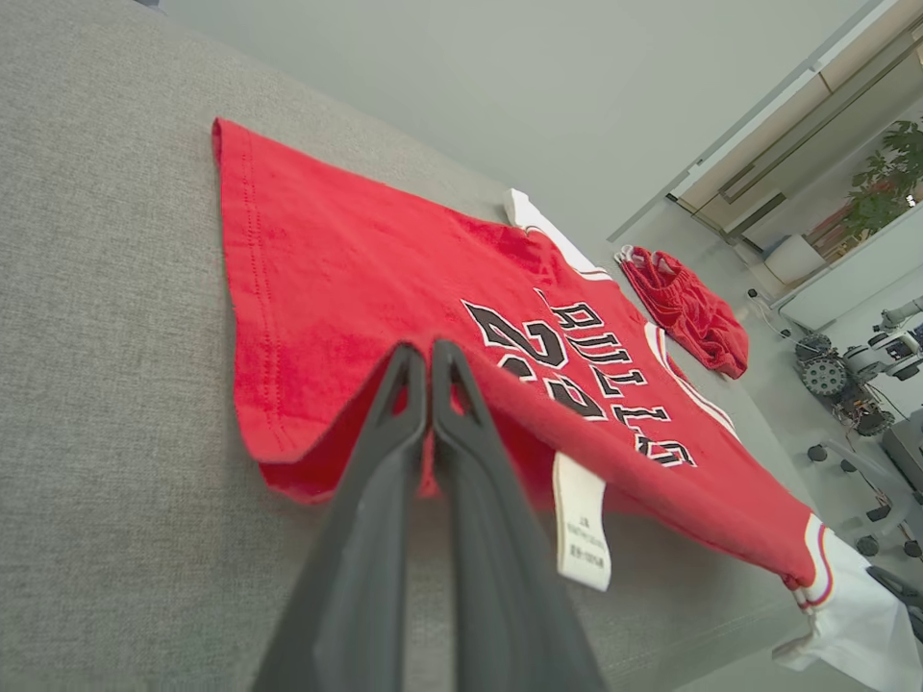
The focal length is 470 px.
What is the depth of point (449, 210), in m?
0.359
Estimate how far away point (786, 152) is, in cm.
322.5
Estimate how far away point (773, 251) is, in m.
3.912
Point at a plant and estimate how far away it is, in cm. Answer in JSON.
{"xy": [918, 157], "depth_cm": 319.5}
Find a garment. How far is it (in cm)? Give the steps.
Pixel: (687, 308)
Endpoints: (622, 248), (746, 364)
Span in the image = sqrt((746 - 622)**2 + (364 - 248)**2) = 170 px
True span ~ 19.3 cm
Distance from the camera = focal length * true span / span in the image = 470 * 19.3 / 170 = 53.4 cm
